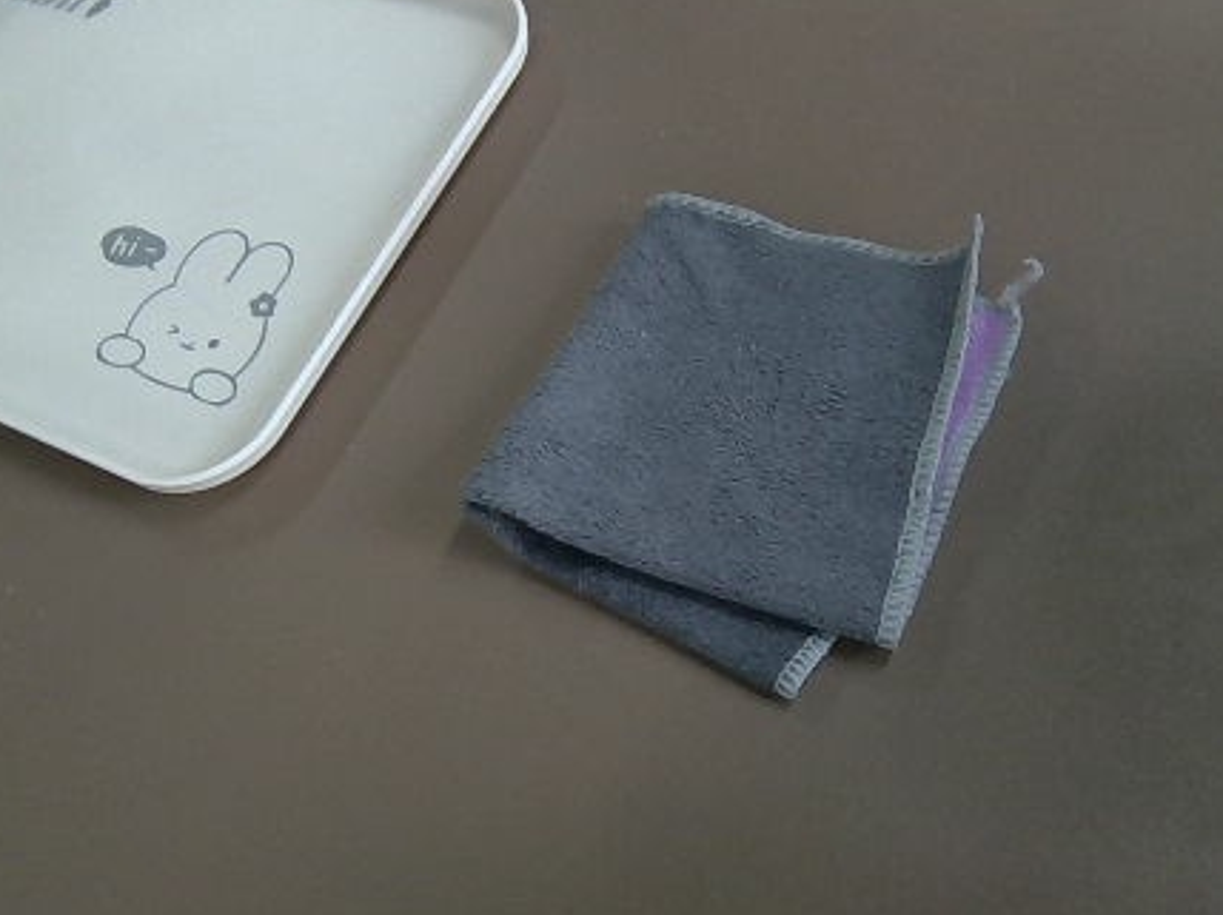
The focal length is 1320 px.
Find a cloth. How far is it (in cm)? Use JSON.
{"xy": [736, 454], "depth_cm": 36.9}
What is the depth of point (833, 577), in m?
0.346
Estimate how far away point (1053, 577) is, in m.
0.345
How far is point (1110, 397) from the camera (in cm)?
36.3
